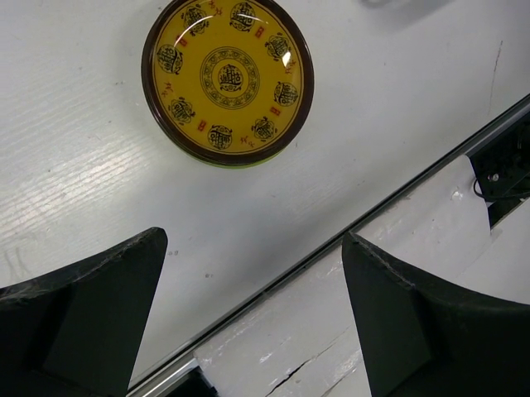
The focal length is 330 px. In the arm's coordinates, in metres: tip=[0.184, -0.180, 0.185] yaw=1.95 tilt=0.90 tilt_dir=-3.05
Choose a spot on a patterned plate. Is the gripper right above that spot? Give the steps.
Patterned plate: pixel (227, 66)
Where the gripper would land: (198, 212)
Error right in the picture ≈ 0.021 m
Error up in the picture ≈ 0.131 m
Picture right, in the arm's axes = (cos(yaw), sin(yaw)) = (cos(1.95), sin(1.95)) = (-0.370, 0.929)
Picture up, in the arm's axes = (-sin(yaw), cos(yaw)) = (-0.929, -0.370)
Move = error right × picture right + error up × picture up = 0.021 × (-0.370, 0.929) + 0.131 × (-0.929, -0.370) = (-0.129, -0.029) m
Goal = tip + move = (0.184, -0.180) + (-0.129, -0.029) = (0.055, -0.209) m
Distance to move = √((-0.129)² + (-0.029)²) = 0.132 m
Lined up (within 0.02 m)? 0.132 ≥ 0.02, so no
